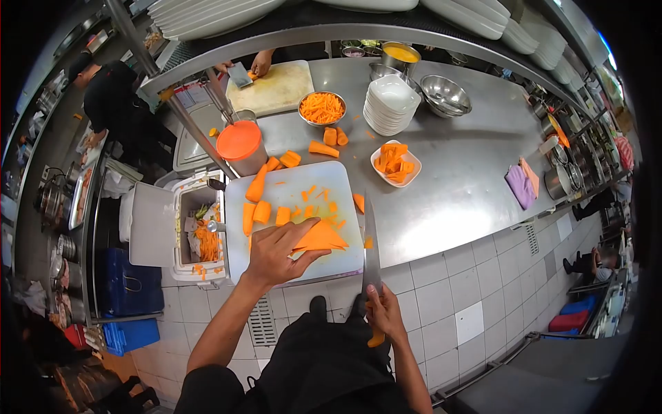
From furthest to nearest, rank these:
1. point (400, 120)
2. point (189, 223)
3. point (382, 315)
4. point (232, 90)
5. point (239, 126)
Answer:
point (189, 223) → point (232, 90) → point (400, 120) → point (239, 126) → point (382, 315)

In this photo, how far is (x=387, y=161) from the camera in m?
0.66

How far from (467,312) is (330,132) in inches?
64.93

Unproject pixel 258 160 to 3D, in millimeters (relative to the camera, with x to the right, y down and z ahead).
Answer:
(-203, -166, 617)

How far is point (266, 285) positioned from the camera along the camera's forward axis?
1.007 ft

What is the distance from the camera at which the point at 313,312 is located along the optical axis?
1.25 m

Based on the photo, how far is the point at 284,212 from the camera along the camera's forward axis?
22.99 inches

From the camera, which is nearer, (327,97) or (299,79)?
(327,97)

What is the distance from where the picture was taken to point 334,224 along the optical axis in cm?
59.6

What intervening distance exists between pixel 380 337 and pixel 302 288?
966 millimetres

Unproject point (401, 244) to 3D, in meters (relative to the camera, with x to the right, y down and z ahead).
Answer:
(0.237, 0.092, 0.621)

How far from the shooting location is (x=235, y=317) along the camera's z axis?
0.29 metres

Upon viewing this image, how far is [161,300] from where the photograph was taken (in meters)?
1.30

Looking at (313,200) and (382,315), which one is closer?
(382,315)

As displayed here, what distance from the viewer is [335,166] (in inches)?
25.75

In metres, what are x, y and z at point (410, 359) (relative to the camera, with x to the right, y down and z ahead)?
(0.179, 0.303, 0.341)

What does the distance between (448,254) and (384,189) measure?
111.7cm

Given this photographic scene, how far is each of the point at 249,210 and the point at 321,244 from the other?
0.37 meters

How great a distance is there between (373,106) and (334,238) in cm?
52.7

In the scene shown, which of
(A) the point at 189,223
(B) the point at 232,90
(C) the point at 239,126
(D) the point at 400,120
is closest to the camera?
(C) the point at 239,126

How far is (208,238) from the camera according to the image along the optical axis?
913 mm

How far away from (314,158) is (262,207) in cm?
26.5

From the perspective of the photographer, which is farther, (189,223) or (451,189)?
(189,223)
